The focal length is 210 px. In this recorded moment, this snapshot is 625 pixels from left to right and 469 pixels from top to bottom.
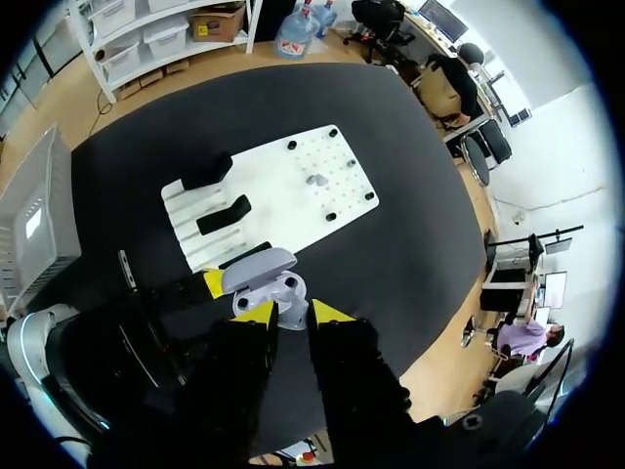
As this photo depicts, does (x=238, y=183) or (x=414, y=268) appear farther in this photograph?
(x=414, y=268)

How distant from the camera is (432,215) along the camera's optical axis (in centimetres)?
37.3

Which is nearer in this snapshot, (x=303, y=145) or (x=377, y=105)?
(x=303, y=145)

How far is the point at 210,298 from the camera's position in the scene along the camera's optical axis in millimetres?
119

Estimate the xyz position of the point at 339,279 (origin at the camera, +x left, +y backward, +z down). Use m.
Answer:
(-0.056, -0.290, 0.075)

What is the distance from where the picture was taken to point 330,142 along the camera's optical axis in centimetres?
31.6

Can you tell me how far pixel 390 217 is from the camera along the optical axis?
1.096 ft

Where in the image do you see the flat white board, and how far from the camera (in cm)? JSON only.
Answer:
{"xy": [274, 187], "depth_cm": 27.7}

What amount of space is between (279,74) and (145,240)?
37.1 centimetres

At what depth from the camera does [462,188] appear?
442 millimetres

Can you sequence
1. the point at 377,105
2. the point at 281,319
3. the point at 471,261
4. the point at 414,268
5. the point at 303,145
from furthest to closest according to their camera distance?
the point at 471,261 > the point at 377,105 > the point at 414,268 > the point at 303,145 > the point at 281,319

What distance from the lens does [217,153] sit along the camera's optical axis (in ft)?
0.88

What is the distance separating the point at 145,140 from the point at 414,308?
54.9 centimetres

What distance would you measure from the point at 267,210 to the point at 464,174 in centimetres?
226.7

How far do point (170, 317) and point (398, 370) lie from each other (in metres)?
0.41

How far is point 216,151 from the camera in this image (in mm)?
267

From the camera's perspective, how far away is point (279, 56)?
125.9 centimetres

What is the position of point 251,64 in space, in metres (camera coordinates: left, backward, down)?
(0.371, -1.170, -1.232)
